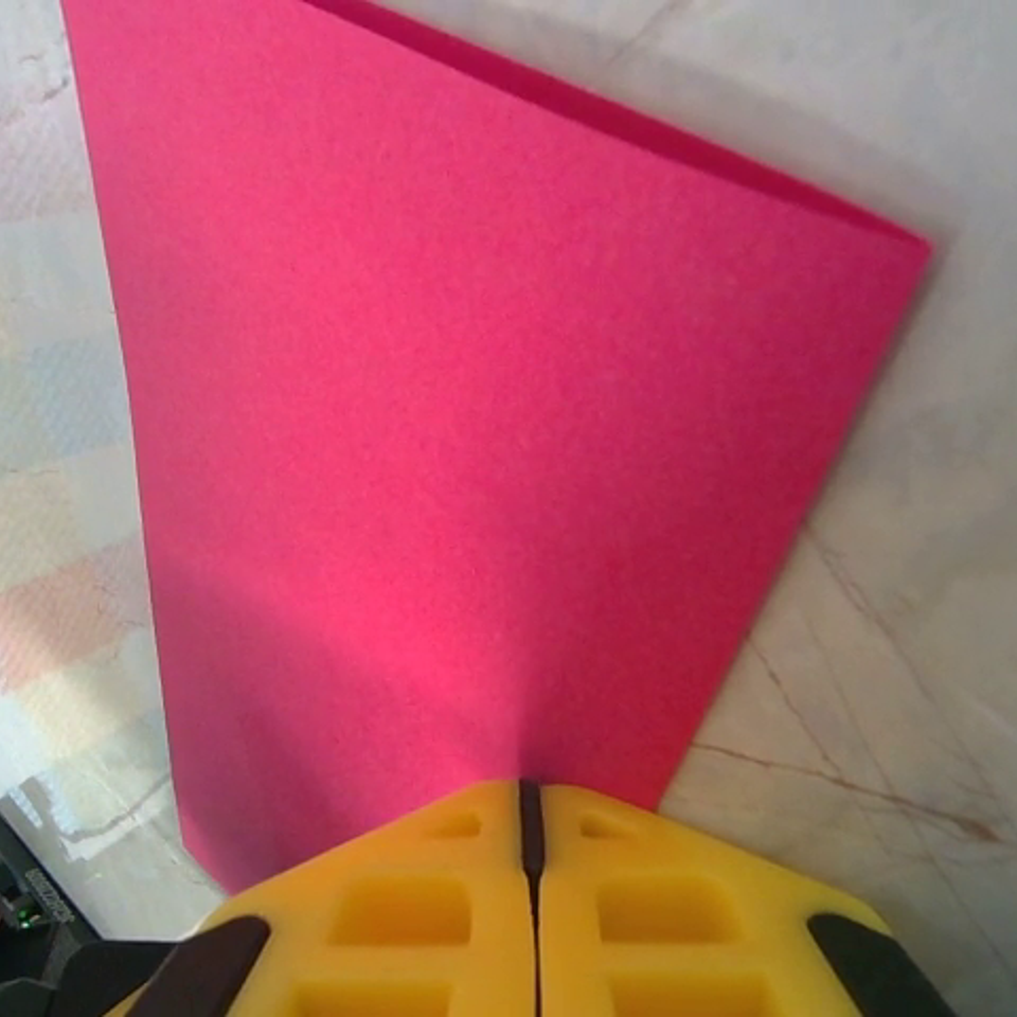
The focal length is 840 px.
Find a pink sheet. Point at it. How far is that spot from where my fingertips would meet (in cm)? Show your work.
Where the fingertips would meet: at (537, 825), depth ≈ 9.3 cm
Pink sheet: at (503, 365), depth ≈ 7.0 cm
Ahead = object depth − fingertip depth = 7.0 − 9.3 = -2.3 cm
Right of the fingertips ≈ -0.3 cm
Down from the fingertips ≈ -4.7 cm
Total distance = √(ahead² + right² + down²) = √((-2.3)² + (-0.3)² + (-4.7)²) = 5.2 cm
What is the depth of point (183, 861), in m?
0.218
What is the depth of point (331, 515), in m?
0.098
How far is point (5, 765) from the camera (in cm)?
37.5
